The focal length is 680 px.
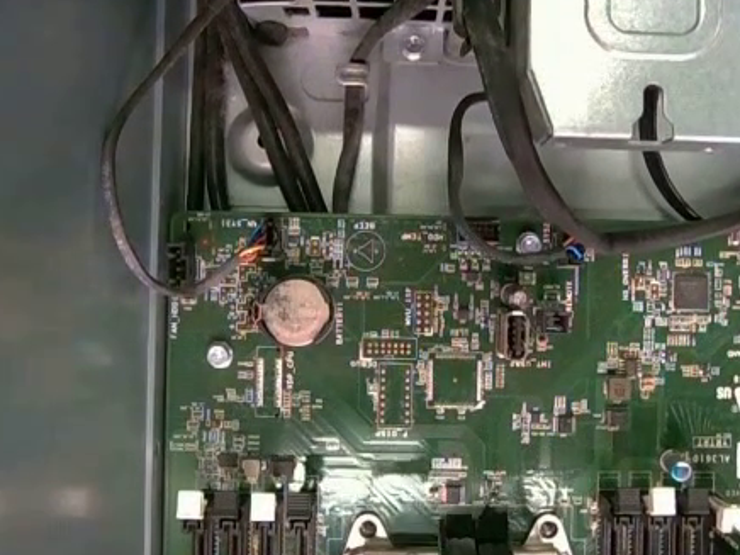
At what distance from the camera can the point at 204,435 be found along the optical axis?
21.1cm

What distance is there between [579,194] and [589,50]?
10.0 centimetres

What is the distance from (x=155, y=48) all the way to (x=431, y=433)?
142 mm

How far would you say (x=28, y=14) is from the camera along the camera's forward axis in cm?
13.7

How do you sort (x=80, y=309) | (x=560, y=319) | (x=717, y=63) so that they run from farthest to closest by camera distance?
(x=560, y=319) > (x=80, y=309) > (x=717, y=63)

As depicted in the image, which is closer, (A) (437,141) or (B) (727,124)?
(B) (727,124)

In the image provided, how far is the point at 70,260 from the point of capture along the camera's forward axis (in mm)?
157

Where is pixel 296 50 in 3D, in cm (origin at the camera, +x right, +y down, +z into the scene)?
(-2.4, -7.6, 22.6)

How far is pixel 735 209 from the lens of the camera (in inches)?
8.52

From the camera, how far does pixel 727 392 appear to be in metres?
0.204

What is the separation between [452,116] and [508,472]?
0.114 meters

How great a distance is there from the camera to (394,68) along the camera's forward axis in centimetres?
22.0

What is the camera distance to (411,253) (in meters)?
0.207

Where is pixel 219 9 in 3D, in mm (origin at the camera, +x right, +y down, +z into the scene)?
(-43, -78, 196)

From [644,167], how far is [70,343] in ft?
0.581

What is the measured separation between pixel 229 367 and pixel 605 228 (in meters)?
0.124

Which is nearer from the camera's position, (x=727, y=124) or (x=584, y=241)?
(x=727, y=124)

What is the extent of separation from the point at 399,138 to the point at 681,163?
94 millimetres

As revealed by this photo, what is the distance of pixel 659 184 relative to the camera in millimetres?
207

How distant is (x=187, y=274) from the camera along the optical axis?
20.7 cm

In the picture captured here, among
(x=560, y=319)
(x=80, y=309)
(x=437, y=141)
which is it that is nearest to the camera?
(x=80, y=309)

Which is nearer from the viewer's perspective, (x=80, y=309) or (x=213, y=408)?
(x=80, y=309)

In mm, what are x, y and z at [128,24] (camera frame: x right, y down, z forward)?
(-64, -67, 181)
